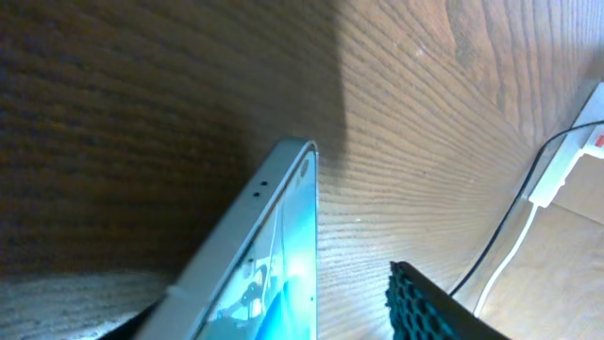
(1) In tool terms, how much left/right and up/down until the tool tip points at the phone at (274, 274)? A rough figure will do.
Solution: 0.01 m left and 0.02 m up.
